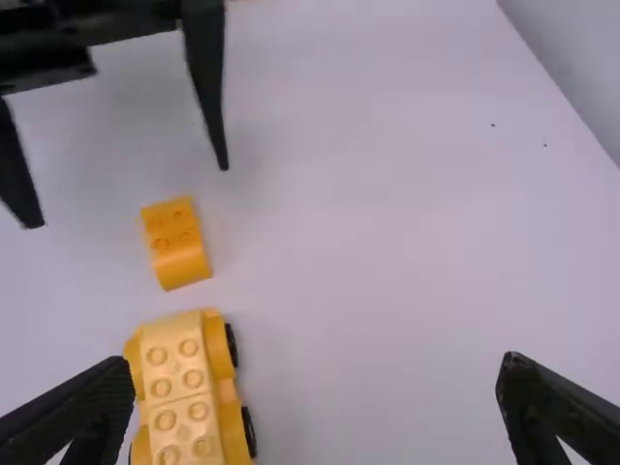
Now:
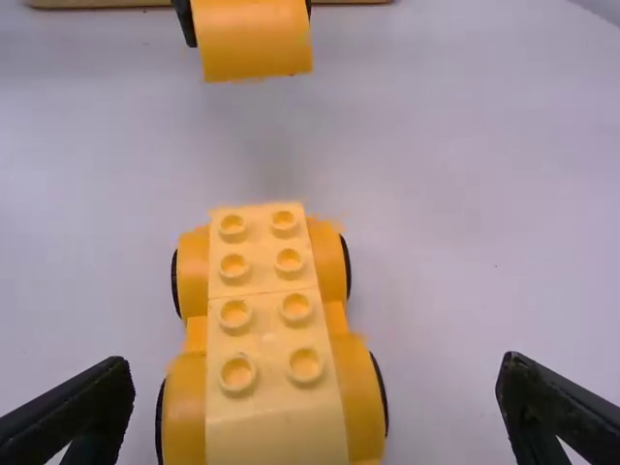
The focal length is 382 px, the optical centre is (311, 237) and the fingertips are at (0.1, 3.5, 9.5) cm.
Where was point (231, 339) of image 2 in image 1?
[162, 434]
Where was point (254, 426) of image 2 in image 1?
out of view
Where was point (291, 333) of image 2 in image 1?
[195, 426]
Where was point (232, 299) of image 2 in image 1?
[161, 410]
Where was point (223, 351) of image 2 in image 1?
[158, 443]
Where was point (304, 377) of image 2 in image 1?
[203, 453]
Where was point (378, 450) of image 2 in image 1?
out of view
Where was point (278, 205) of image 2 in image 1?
[182, 332]
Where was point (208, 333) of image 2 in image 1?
[149, 431]
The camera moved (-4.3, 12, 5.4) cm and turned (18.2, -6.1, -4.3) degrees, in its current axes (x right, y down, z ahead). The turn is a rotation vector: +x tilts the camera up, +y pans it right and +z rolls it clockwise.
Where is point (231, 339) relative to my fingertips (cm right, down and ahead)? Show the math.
In image 1: (162, 434)
Lens distortion: small
Without the rotation = (162, 434) rotated by (-18.2, 6.1, 4.3) degrees = (154, 596)
Shift in y = 596 - 339 = 257 px
Pixels from centre = 596 - 237 = 359 px
Depth = (focal length * move down - pixels from centre * move ahead) / shift = (382 * 12 - 359 * 5.4) / 257 = (4584 - 1938.6) / 257 = 2645.4 / 257 = 10.3 cm
Right of the camera = (x - centre x) * depth / focal length = (231 - 311) * 10.3 / 382 = -2.2 cm
Down from the camera = (y - centre y) * depth / focal length = (339 - 237) * 10.3 / 382 = 2.8 cm
From the fingertips = (right, down, depth) - fingertips = (-2.2, 2.8, 10.3) - (0.1, 3.5, 9.5) = (-2.3, -0.7, 0.8) cm
Would closing now pinch that exact spot? maybe
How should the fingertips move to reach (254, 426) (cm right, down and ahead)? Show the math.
In image 1: out of view, so can't triangulate
Depth: about 8.6 cm
Right of the camera = (x - centre x) * depth / focal length = (254 - 311) * 8.6 / 382 = -1.3 cm
Down from the camera = (y - centre y) * depth / focal length = (426 - 237) * 8.6 / 382 = 4.3 cm
From the fingertips = (right, down, depth) - fingertips = (-1.3, 4.3, 8.6) - (0.1, 3.5, 9.5) = (-1.4, 0.8, -0.9) cm
Would closing now pinch that exact spot? yes
